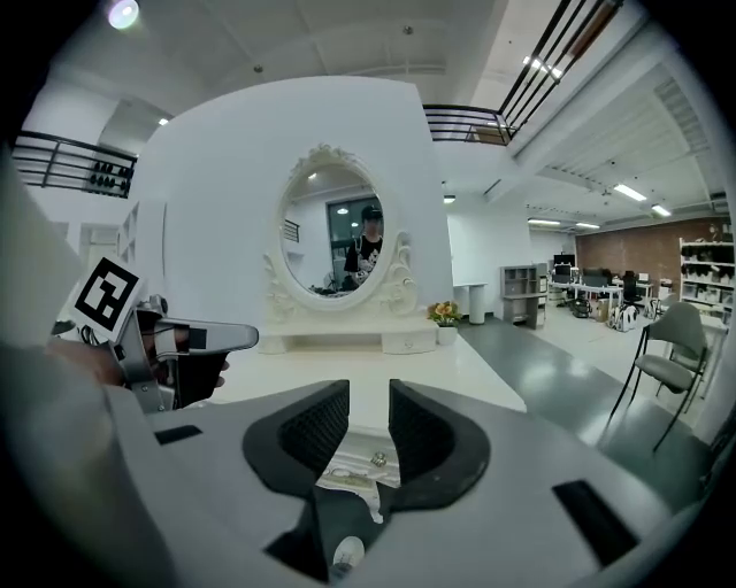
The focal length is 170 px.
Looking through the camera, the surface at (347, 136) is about 0.581 meters away.
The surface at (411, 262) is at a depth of 0.631 meters.
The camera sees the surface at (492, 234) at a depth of 2.989 meters.
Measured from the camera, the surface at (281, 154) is 0.621 meters away.
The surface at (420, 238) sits 0.621 meters from the camera.
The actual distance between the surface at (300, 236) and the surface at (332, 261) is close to 0.187 meters.
